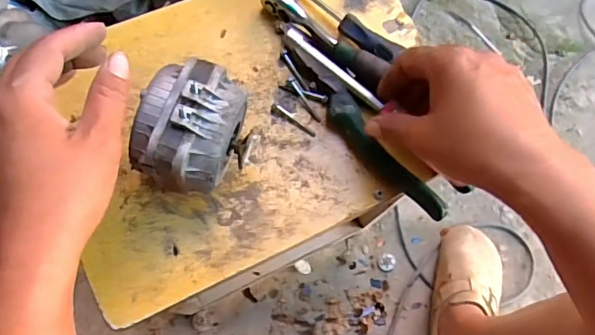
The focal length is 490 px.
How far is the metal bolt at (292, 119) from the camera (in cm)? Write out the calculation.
Endpoints: (271, 106), (315, 134)
Actual span ≈ 4.3 cm
Span in the image = √((315 - 271)² + (134 - 106)²) = 52 px
Distance from the camera = focal length · actual span / span in the image = 490 · 4.3 / 52 = 40.5 cm
